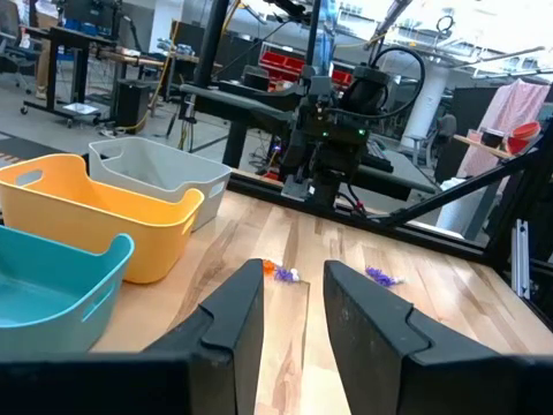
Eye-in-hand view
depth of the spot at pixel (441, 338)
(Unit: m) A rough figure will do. 0.06 m.
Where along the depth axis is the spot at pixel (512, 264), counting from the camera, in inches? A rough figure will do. 28 in.
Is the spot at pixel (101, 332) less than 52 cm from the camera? Yes.
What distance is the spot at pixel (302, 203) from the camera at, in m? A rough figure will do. 0.76 m.
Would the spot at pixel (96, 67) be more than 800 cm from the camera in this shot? No.
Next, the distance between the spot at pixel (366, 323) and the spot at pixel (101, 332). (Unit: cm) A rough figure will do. 29 cm.
